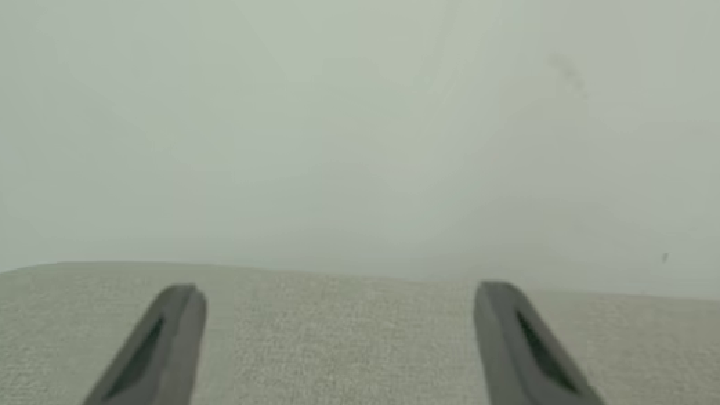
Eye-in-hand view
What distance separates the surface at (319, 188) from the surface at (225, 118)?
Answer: 0.113 meters
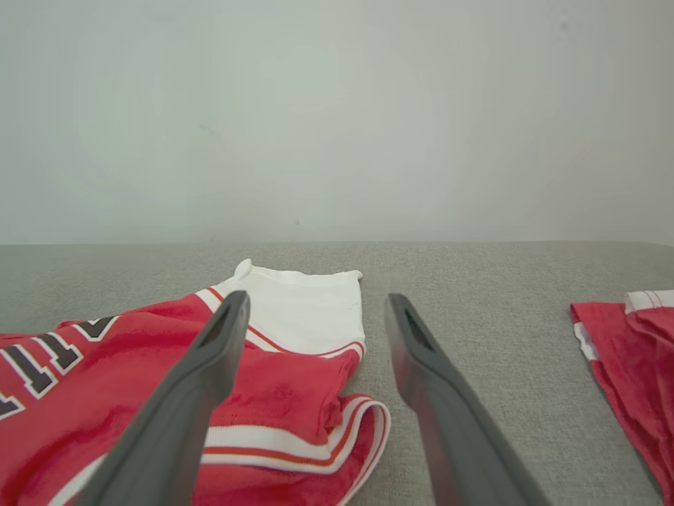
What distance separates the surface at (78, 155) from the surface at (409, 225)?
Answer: 0.630 meters
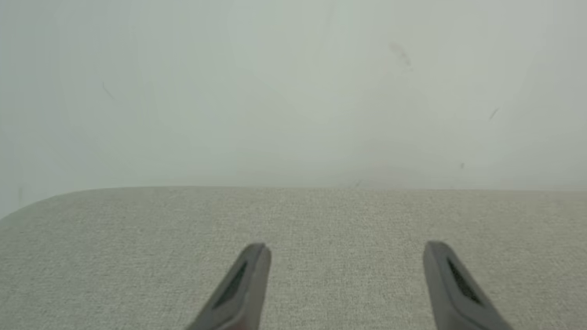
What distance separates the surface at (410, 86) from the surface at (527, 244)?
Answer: 0.356 meters
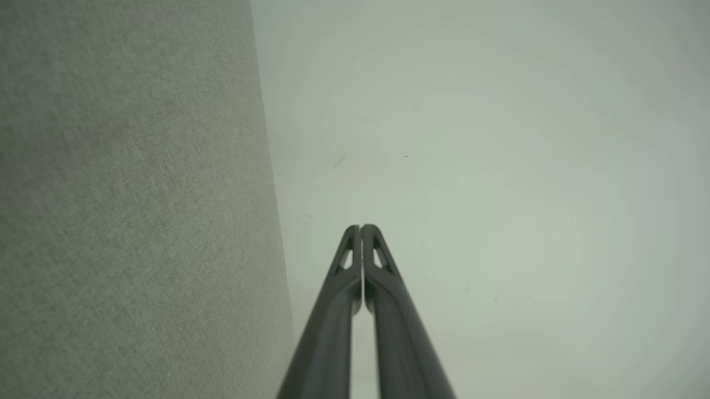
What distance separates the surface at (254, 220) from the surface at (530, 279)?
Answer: 0.890 meters
